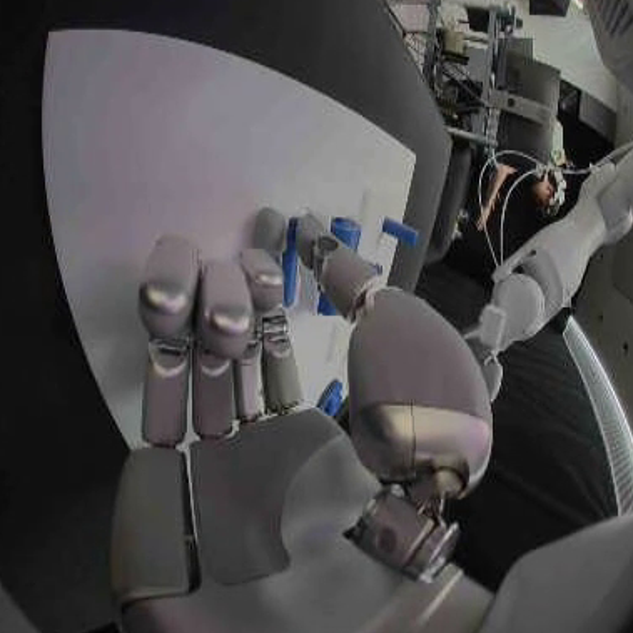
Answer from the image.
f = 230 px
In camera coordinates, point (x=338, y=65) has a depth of 117mm.
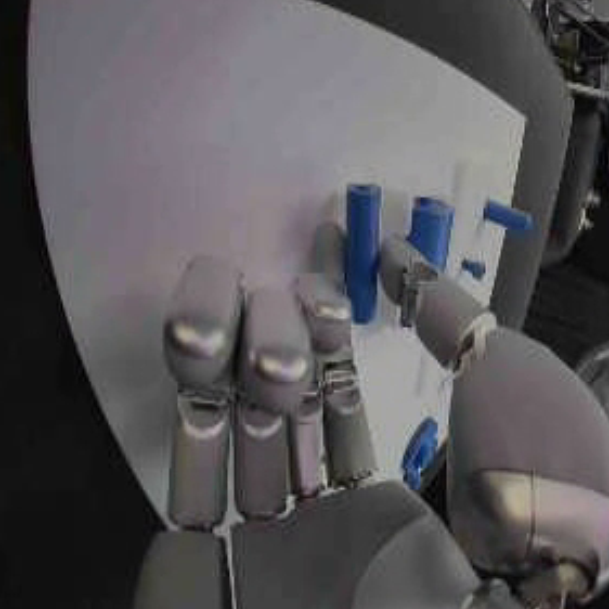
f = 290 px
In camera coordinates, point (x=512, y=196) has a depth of 278mm.
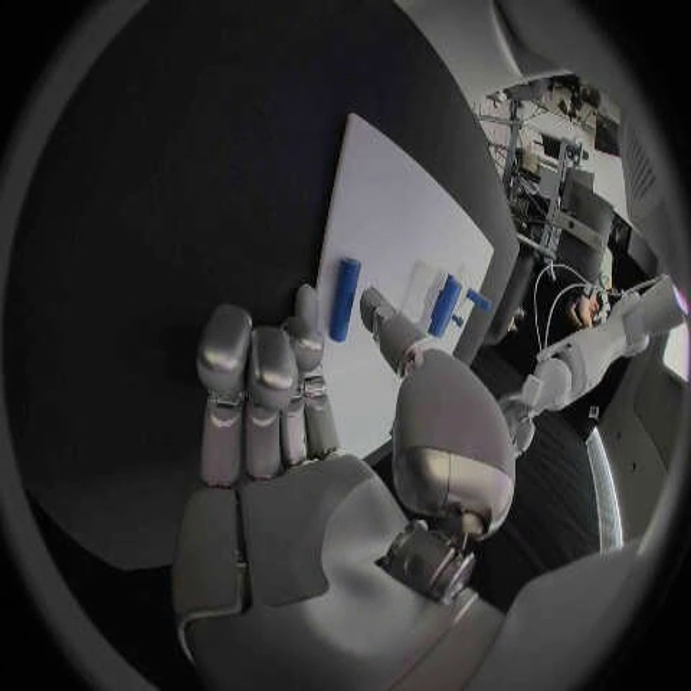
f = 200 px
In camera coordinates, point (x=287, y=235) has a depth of 110mm.
